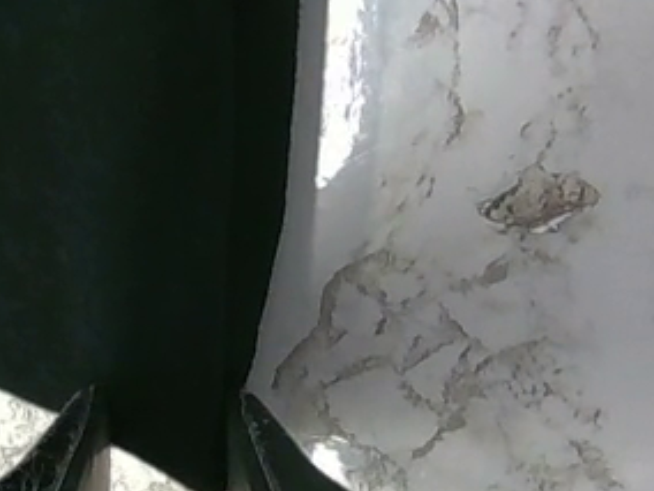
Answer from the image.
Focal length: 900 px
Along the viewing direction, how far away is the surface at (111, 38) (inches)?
Depth: 4.8 in.
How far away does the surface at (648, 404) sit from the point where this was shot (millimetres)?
Somewhere near 123 mm.
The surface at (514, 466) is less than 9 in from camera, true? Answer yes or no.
yes
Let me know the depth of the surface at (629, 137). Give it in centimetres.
The camera is 11.1 cm from the surface at (629, 137).
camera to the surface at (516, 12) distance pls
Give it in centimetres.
I'd say 11.0 cm.
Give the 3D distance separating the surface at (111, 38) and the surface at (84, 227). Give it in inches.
About 1.2 in apart.
